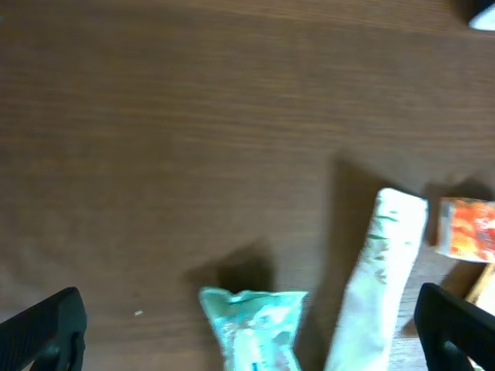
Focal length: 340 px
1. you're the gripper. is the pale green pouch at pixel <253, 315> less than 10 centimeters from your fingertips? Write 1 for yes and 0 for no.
0
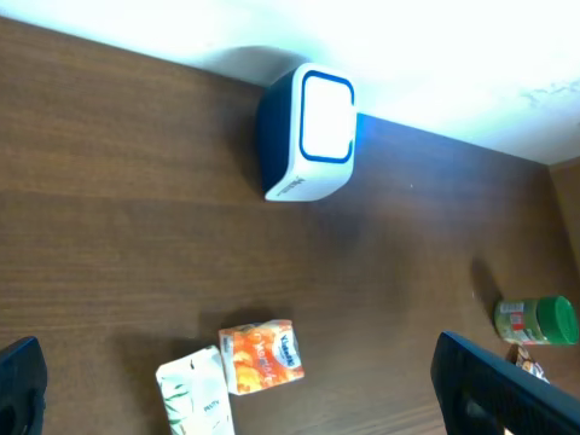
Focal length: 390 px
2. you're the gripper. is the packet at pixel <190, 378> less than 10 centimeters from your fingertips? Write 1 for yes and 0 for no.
0
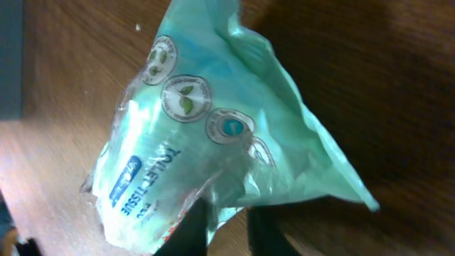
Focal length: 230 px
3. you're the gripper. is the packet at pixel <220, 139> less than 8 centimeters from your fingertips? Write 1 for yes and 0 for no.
1
